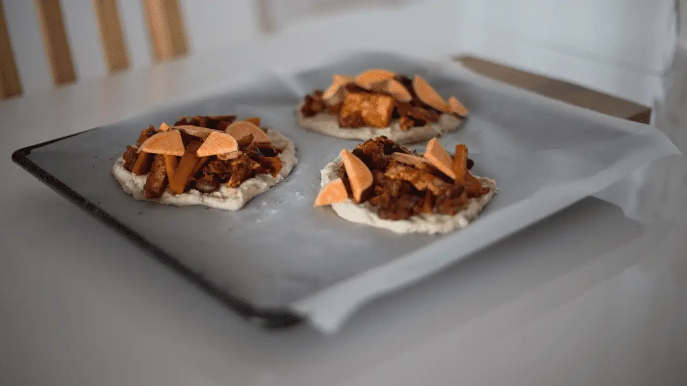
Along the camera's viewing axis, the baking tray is 631 mm out.
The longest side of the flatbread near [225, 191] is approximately 117 mm.
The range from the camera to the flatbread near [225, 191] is 695 mm.
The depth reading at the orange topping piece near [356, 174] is 663 mm.
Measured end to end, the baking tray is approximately 447 mm.
